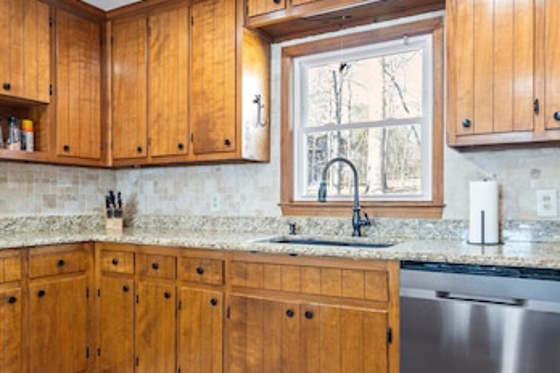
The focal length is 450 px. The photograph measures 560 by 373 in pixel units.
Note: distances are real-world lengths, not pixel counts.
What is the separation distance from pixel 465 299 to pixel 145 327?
6.14 feet

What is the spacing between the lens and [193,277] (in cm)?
253

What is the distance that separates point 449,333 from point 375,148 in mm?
1288

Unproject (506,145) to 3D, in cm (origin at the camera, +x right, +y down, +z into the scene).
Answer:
(107, -19, 204)

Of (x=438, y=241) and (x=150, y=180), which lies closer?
(x=438, y=241)

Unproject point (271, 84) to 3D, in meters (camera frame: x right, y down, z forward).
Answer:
(-0.04, -0.67, 3.04)

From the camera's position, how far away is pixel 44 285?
2740 millimetres

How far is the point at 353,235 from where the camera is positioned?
8.51ft

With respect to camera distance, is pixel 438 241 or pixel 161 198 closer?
pixel 438 241

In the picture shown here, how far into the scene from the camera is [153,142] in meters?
3.23

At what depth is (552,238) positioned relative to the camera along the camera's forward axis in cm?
205

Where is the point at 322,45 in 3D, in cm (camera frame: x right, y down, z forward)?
(28, -87, 285)

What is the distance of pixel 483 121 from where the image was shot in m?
2.01

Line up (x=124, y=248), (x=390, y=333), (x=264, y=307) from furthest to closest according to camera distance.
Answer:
(x=124, y=248)
(x=264, y=307)
(x=390, y=333)

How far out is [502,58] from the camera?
6.47 feet

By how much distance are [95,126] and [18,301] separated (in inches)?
52.7

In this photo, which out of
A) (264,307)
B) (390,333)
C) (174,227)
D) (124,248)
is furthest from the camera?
(174,227)

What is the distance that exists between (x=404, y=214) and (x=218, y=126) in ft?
4.18

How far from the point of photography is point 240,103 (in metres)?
2.83

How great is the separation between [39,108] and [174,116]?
907mm

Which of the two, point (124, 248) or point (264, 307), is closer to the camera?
point (264, 307)

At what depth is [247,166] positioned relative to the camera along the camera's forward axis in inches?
124

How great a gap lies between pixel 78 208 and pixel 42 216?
269 millimetres
